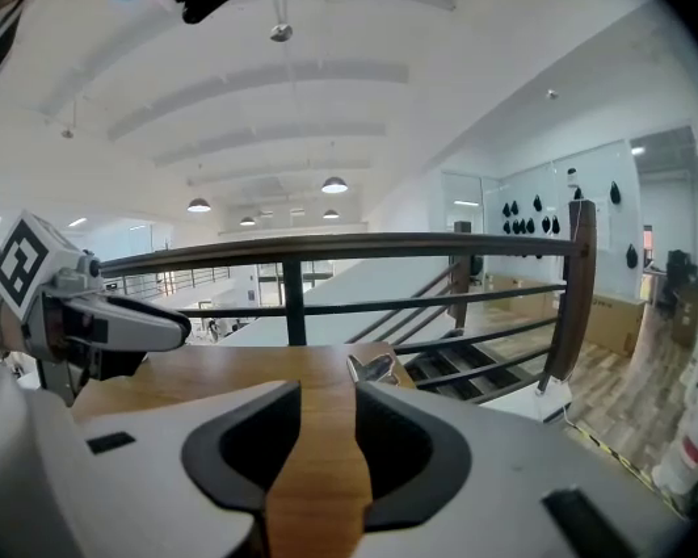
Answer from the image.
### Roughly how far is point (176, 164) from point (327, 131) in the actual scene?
3760 mm

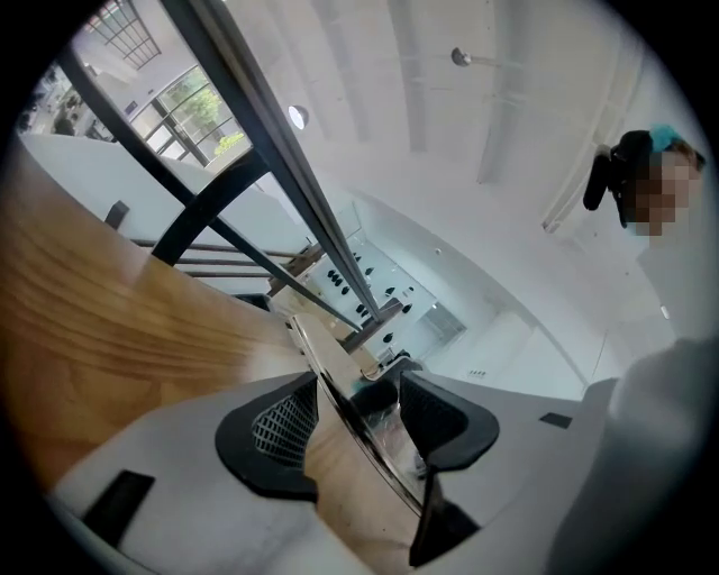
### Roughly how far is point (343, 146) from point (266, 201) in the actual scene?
3406 mm

